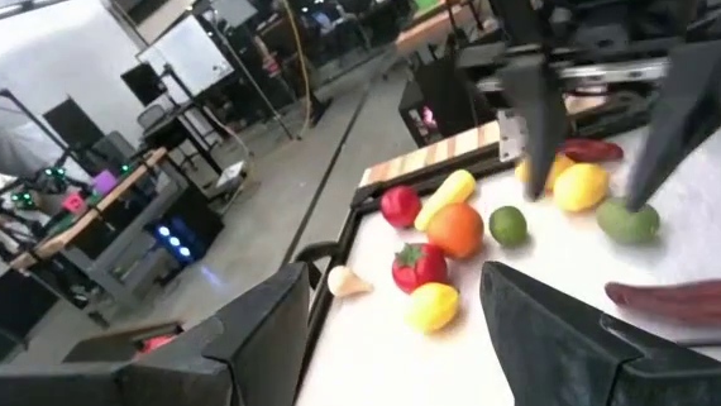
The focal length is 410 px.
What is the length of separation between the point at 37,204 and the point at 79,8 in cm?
253.0

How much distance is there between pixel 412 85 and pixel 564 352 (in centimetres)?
245.4

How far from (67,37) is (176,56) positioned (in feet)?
3.519

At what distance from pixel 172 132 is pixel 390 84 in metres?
2.373

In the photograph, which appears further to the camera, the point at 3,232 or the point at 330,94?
the point at 330,94

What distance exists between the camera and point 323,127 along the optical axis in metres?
4.697

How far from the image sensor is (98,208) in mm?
3076

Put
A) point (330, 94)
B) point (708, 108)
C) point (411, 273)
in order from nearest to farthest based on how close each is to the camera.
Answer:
point (708, 108)
point (411, 273)
point (330, 94)

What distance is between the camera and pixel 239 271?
296.2 centimetres

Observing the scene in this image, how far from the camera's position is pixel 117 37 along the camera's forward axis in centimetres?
471.6

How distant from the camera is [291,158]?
4368 mm

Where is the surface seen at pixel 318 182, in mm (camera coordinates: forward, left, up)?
(3479, 361, 170)

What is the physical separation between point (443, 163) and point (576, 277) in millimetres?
367

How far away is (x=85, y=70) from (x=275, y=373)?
18.070 ft

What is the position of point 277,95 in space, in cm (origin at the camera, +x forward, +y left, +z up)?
(508.6, 102.8, 132.9)

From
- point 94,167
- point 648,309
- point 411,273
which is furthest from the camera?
point 94,167

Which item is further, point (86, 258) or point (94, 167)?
point (94, 167)

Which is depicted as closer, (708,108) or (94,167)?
(708,108)

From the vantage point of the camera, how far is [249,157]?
17.013ft

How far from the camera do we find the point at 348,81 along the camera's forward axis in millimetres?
5276

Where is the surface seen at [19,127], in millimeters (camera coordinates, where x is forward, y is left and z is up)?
(3631, 3068, 682)

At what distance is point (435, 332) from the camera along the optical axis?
0.489 m

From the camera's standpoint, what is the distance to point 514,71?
240 millimetres
